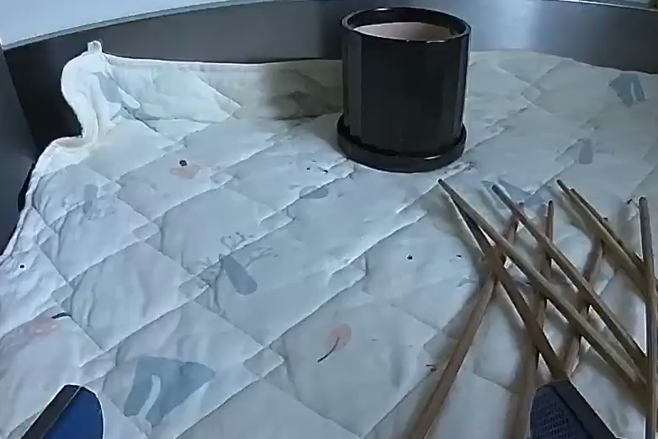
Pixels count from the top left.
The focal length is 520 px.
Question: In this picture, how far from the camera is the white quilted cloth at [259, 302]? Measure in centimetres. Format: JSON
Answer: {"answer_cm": 30.8}

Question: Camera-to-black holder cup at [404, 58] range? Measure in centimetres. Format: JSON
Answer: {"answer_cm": 36.2}

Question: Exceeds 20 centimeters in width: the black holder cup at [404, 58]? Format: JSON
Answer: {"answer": false}

